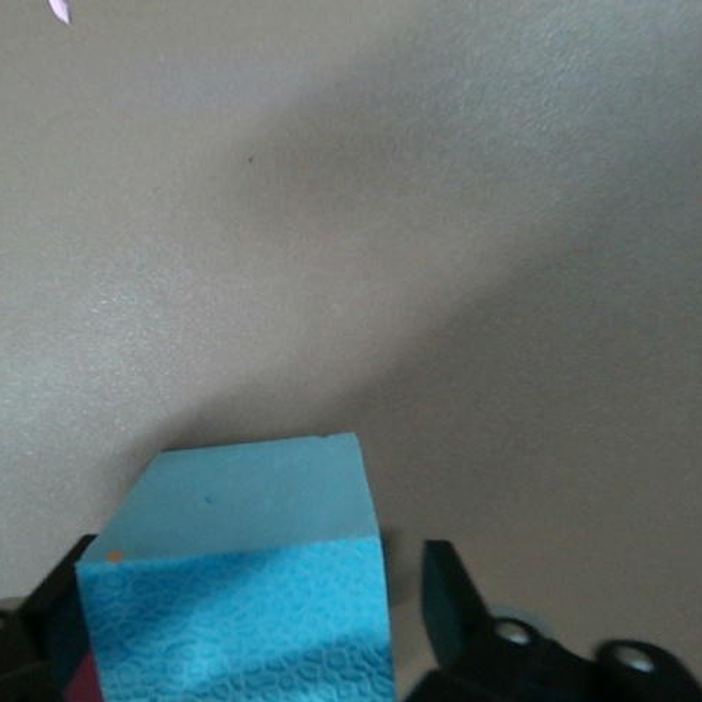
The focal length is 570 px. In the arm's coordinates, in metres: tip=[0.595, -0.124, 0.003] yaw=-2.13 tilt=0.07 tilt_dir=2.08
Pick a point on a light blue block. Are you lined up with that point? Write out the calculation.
Light blue block: at (244, 593)
Spot straight below the gripper: (270, 555)
Error right in the picture ≈ 0.002 m
Error up in the picture ≈ 0.026 m, after correcting for the viewing angle (in raw pixels, the point is below the landing spot)
Picture right, in the arm's axes = (cos(yaw), sin(yaw)) = (cos(-2.13), sin(-2.13)) = (-0.531, -0.848)
Picture up, in the arm's axes = (-sin(yaw), cos(yaw)) = (0.848, -0.531)
Move = error right × picture right + error up × picture up = 0.002 × (-0.531, -0.848) + 0.026 × (0.848, -0.531) = (0.021, -0.016) m
New position = tip + move = (0.595, -0.124) + (0.021, -0.016) = (0.616, -0.140) m
Distance to move = √(0.021² + (-0.016)²) = 0.026 m
Lined up (within 0.02 m)? 0.026 ≥ 0.02, so no
